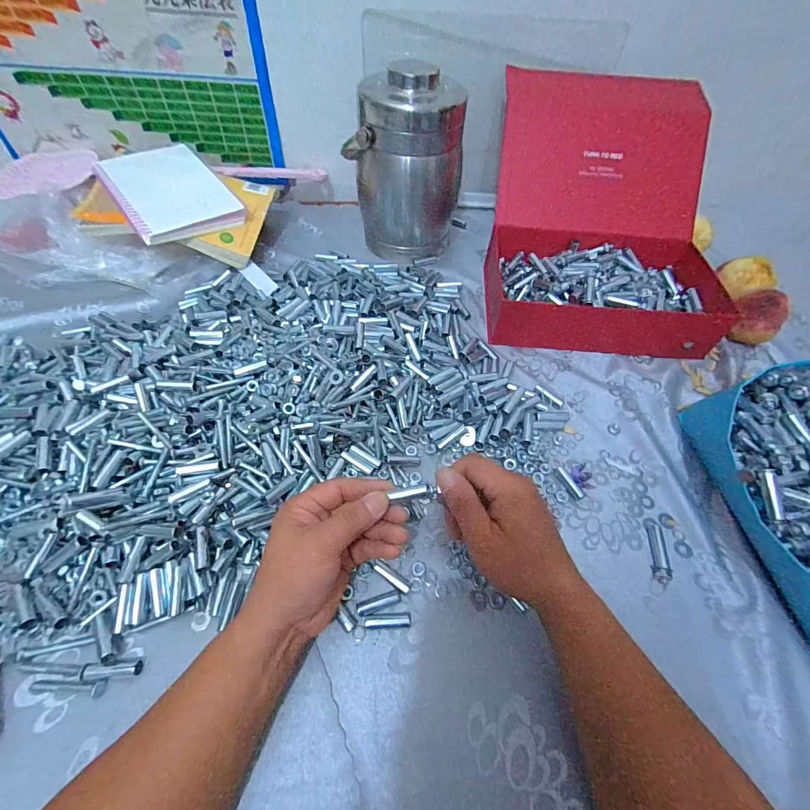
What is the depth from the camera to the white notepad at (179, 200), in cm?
58.1
